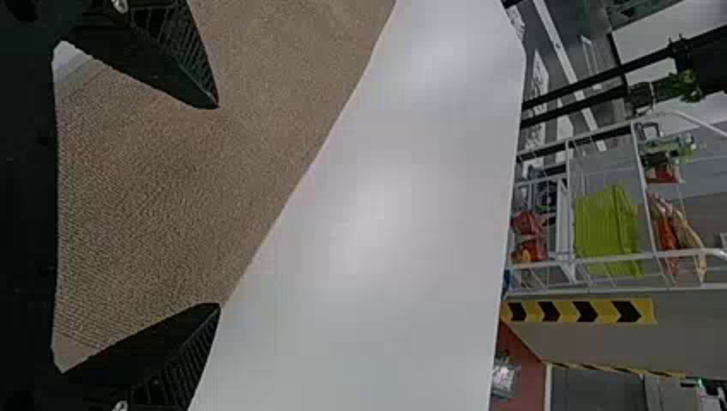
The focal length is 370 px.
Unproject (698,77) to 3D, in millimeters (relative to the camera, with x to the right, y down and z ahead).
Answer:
(1533, -587, 1720)

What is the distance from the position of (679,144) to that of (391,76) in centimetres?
167.2

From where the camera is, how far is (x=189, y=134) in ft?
0.891

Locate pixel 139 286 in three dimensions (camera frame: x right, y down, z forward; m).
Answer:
(-0.143, 0.052, 0.231)

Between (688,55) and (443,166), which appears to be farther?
(688,55)

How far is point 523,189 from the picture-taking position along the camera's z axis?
235.2cm

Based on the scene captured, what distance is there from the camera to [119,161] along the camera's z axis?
23.4 centimetres

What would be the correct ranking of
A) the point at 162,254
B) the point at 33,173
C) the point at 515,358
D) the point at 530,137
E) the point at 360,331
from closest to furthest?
the point at 33,173 → the point at 162,254 → the point at 360,331 → the point at 515,358 → the point at 530,137

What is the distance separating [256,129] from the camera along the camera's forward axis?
0.315 meters

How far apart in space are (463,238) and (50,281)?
20.15 inches

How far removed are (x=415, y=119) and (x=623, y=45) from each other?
10.757 m

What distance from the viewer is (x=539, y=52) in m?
4.420

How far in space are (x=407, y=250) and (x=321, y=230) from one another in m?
0.132

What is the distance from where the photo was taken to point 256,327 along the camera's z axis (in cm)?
29.1

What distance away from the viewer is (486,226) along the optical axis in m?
0.614

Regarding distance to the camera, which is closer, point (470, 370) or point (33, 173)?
point (33, 173)

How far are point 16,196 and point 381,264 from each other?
13.67 inches

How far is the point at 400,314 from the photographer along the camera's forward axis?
1.368 feet

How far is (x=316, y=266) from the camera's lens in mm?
347

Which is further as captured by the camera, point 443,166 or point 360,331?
point 443,166

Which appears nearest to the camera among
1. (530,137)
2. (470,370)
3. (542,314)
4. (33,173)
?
(33,173)

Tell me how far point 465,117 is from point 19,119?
62.4 centimetres

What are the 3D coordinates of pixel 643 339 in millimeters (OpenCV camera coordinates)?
(1492, 740, 2003)
